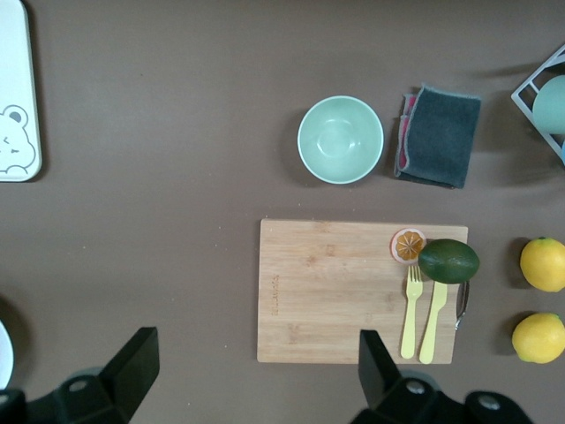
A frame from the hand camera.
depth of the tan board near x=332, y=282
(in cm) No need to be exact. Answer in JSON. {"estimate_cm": 54}
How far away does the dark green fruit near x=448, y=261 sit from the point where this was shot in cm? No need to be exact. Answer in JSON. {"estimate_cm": 48}
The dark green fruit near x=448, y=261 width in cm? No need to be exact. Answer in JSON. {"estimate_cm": 8}
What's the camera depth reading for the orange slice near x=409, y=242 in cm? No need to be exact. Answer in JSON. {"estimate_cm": 53}
